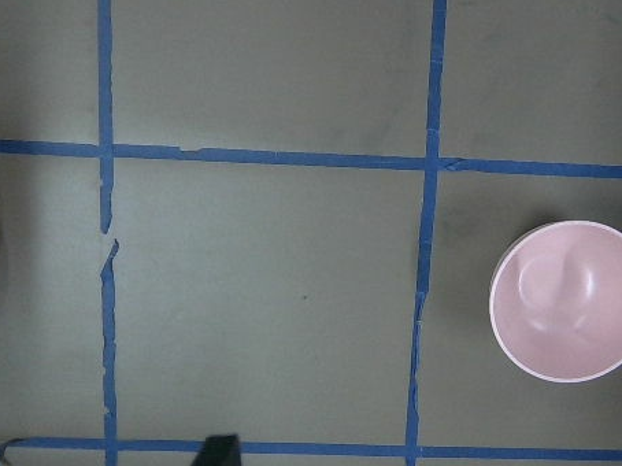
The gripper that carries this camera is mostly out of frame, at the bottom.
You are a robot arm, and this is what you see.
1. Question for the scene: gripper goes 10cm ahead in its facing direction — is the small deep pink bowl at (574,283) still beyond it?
Yes.
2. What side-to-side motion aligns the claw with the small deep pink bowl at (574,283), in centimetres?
Right by 13.3cm.
